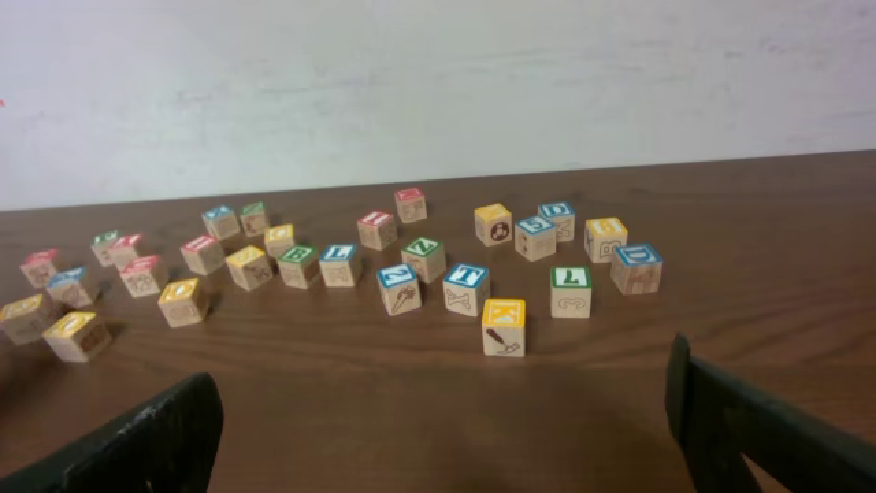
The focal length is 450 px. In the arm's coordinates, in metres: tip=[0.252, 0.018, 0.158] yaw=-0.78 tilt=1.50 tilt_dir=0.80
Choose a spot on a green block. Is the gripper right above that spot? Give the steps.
Green block: at (567, 275)
Where the gripper would land: below the picture
Error right in the picture ≈ 0.090 m
Error up in the picture ≈ 0.229 m
Picture right, in the arm's axes = (cos(yaw), sin(yaw)) = (cos(-0.78), sin(-0.78)) = (0.711, -0.703)
Picture up, in the arm's axes = (-sin(yaw), cos(yaw)) = (0.703, 0.711)
Move = error right · picture right + error up · picture up = 0.090 · (0.711, -0.703) + 0.229 · (0.703, 0.711) = (0.225, 0.100) m
Goal = tip + move = (0.252, 0.018) + (0.225, 0.100) = (0.477, 0.118) m
Distance to move = √(0.225² + 0.100²) = 0.246 m
Lined up (within 0.02 m)? 0.246 ≥ 0.02, so no
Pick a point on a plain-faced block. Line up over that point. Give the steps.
Plain-faced block: at (637, 264)
Where the gripper would land: below the picture
Error right in the picture ≈ 0.148 m
Error up in the picture ≈ 0.236 m
Picture right, in the arm's axes = (cos(yaw), sin(yaw)) = (cos(-0.78), sin(-0.78)) = (0.711, -0.703)
Picture up, in the arm's axes = (-sin(yaw), cos(yaw)) = (0.703, 0.711)
Move = error right · picture right + error up · picture up = 0.148 · (0.711, -0.703) + 0.236 · (0.703, 0.711) = (0.271, 0.064) m
Goal = tip + move = (0.252, 0.018) + (0.271, 0.064) = (0.523, 0.082) m
Distance to move = √(0.271² + 0.064²) = 0.278 m
Already lined up (within 0.02 m)? 0.278 ≥ 0.02, so no
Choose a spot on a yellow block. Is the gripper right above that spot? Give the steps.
Yellow block: at (503, 310)
Where the gripper would land: below the picture
Error right in the picture ≈ 0.035 m
Error up in the picture ≈ 0.195 m
Picture right, in the arm's axes = (cos(yaw), sin(yaw)) = (cos(-0.78), sin(-0.78)) = (0.711, -0.703)
Picture up, in the arm's axes = (-sin(yaw), cos(yaw)) = (0.703, 0.711)
Move = error right · picture right + error up · picture up = 0.035 · (0.711, -0.703) + 0.195 · (0.703, 0.711) = (0.162, 0.114) m
Goal = tip + move = (0.252, 0.018) + (0.162, 0.114) = (0.414, 0.132) m
Distance to move = √(0.162² + 0.114²) = 0.198 m
Lined up (within 0.02 m)? 0.198 ≥ 0.02, so no
